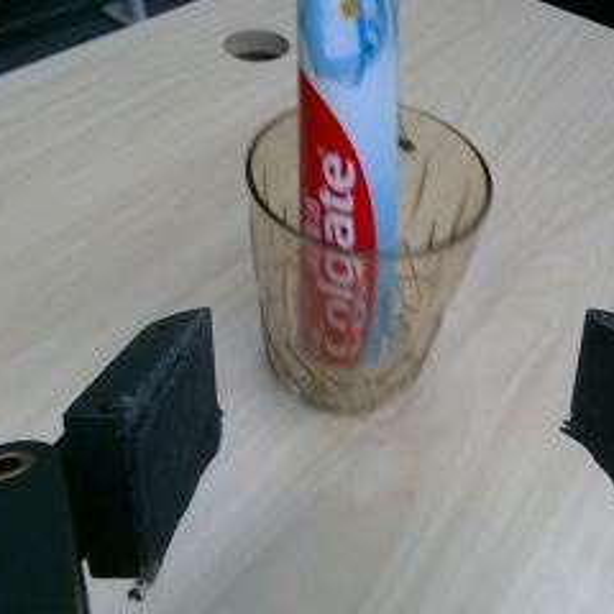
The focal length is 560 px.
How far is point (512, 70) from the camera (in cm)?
42.5
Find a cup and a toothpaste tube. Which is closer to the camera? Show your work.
Cup: at (443, 198), depth: about 20.0 cm
Toothpaste tube: at (346, 26), depth: about 14.8 cm
Depths: 14.8 < 20.0
Closer: toothpaste tube
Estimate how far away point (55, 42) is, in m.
1.60
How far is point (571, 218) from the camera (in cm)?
32.5
